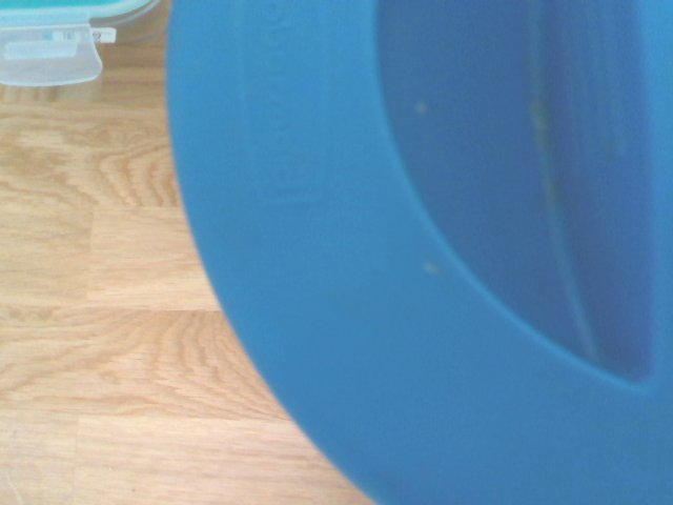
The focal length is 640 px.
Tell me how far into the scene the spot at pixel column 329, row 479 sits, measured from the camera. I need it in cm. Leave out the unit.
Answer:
30.6
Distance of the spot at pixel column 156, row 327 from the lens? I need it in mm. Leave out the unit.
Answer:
312
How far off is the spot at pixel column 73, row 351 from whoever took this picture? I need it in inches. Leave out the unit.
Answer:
12.2
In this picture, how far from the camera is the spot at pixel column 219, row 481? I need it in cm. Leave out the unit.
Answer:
30.5
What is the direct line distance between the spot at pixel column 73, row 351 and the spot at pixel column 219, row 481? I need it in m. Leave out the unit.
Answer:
0.094
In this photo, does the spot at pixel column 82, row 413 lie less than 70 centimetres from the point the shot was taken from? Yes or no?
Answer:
yes
